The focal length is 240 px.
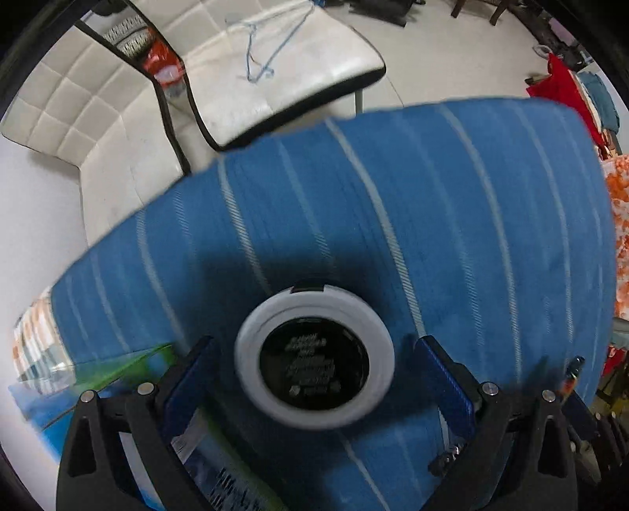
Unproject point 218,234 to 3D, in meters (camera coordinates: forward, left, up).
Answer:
(0.109, 0.047, 0.016)

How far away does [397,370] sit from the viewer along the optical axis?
110 millimetres

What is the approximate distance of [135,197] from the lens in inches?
16.80

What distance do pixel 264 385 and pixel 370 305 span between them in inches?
2.40

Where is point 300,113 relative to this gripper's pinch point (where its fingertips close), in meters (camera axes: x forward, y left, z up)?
(0.270, 0.029, 0.333)

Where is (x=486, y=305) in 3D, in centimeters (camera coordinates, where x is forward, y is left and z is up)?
(10.2, -8.9, -2.0)

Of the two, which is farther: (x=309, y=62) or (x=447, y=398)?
(x=309, y=62)

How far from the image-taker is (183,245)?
11.1 cm

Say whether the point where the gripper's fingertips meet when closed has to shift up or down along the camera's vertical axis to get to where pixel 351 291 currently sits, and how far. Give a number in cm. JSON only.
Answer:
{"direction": "up", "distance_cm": 2.4}

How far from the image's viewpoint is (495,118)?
0.089 metres

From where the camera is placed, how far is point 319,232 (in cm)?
10.5

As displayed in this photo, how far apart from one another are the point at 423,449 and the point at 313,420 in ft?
0.301

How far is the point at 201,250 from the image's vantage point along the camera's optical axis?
0.110 m

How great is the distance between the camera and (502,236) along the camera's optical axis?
0.319ft

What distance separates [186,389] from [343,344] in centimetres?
6.5

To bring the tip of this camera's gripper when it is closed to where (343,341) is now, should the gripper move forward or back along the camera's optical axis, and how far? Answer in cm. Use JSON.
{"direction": "back", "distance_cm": 3.6}

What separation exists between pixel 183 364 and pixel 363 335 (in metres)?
0.075

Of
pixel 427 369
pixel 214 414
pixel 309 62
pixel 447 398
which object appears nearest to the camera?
pixel 447 398

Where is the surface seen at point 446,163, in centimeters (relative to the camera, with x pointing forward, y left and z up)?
(9.6, -6.2, 5.0)

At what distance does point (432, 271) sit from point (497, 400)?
65mm

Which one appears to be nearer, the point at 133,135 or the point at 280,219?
the point at 280,219

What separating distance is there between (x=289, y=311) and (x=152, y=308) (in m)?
0.088

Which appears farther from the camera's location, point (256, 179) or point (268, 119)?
point (268, 119)

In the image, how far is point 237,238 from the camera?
0.355 ft

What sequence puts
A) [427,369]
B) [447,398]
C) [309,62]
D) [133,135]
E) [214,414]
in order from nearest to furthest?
[447,398]
[427,369]
[214,414]
[309,62]
[133,135]

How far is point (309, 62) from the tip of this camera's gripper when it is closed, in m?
0.506

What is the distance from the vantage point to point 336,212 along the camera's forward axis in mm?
103
